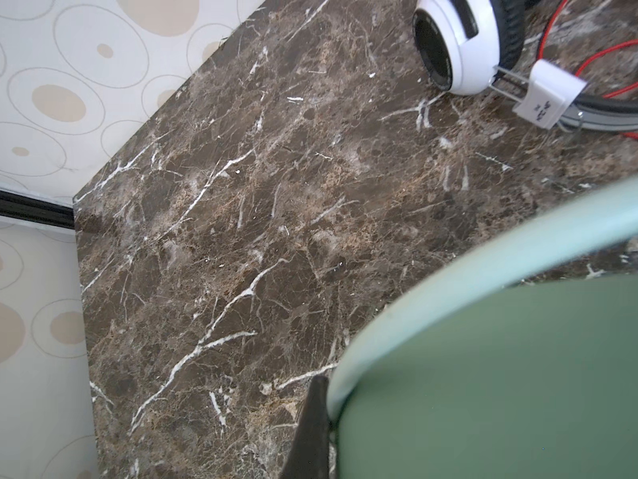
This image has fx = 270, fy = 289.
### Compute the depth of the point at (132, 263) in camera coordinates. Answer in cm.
43.9 cm

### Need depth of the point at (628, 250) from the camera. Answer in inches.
7.2 in

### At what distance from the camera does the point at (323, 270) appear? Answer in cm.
29.1 cm

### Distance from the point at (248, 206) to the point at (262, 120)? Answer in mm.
114 mm

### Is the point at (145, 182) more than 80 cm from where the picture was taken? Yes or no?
no

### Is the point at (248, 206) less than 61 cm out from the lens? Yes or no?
yes

